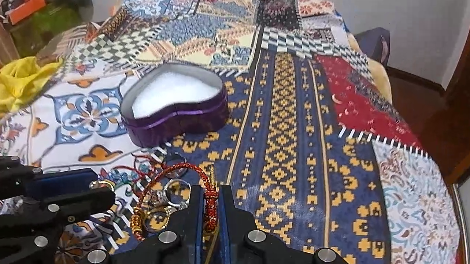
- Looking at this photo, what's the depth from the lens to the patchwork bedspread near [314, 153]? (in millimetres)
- Its depth is about 168 millimetres.
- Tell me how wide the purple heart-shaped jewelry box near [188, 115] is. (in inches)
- 3.8 inches, roughly.
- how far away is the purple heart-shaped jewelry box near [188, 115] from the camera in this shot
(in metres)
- The depth is 0.196 metres.
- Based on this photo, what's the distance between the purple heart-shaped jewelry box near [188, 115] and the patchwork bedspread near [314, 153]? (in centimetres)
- About 11.1 centimetres.
